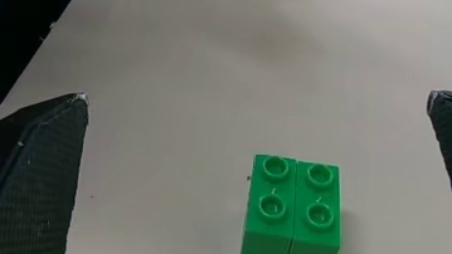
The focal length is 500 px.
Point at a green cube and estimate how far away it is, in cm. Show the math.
Location: (271, 201)
Opposite edges: (247, 206), (293, 212)
Span in the image = √((293 - 247)² + (212 - 206)²) = 46 px
Real span ≈ 1.5 cm
Depth = focal length × real span / span in the image = 500 × 1.5 / 46 = 16.3 cm
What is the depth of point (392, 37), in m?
0.29
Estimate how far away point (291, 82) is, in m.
0.25
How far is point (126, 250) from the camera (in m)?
0.18
